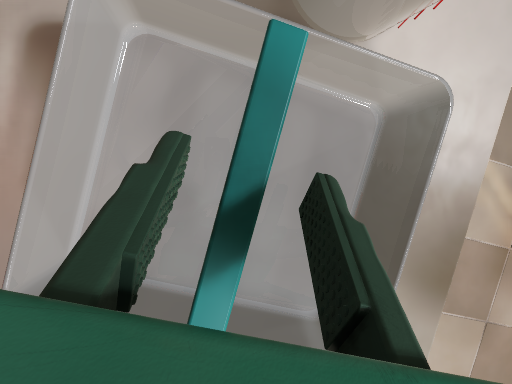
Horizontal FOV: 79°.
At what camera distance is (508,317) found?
1225 millimetres

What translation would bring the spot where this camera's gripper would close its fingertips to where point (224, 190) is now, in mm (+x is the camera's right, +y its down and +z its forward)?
(-12, 12, 4)

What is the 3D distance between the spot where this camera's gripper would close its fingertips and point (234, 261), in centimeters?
4.8

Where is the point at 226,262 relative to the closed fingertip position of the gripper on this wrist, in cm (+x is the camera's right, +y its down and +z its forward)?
(-1.1, 4.7, 0.7)

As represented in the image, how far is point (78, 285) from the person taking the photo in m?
0.059

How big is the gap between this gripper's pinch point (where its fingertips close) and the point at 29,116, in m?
0.150

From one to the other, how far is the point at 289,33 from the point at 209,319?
0.144 meters

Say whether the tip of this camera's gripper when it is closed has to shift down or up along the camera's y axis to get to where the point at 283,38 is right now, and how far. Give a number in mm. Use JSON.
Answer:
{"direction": "up", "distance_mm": 60}

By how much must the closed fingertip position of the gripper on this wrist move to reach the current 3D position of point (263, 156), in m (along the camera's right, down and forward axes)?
(0.007, -0.005, 0.004)

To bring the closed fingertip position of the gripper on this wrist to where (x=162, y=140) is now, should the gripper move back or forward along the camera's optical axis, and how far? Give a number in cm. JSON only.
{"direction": "back", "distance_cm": 2.9}

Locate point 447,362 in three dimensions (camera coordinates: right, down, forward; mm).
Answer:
(747, 665, 1206)

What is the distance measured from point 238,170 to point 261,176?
0.012 m

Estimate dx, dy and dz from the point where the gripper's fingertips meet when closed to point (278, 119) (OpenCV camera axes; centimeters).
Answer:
(1.4, -2.3, 0.3)

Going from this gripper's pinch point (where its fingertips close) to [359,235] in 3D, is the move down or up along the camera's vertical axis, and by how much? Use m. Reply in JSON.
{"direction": "down", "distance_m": 0.027}

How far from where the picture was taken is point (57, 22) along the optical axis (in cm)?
19.0

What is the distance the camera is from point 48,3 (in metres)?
0.188

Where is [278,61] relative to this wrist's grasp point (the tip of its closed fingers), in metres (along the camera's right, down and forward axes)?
(0.014, -0.049, 0.001)

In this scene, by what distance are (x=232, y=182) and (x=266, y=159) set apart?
20mm

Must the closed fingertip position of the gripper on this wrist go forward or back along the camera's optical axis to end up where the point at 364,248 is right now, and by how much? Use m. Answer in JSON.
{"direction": "back", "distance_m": 0.047}

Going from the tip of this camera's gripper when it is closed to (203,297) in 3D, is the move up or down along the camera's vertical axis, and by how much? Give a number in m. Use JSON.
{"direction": "down", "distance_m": 0.065}
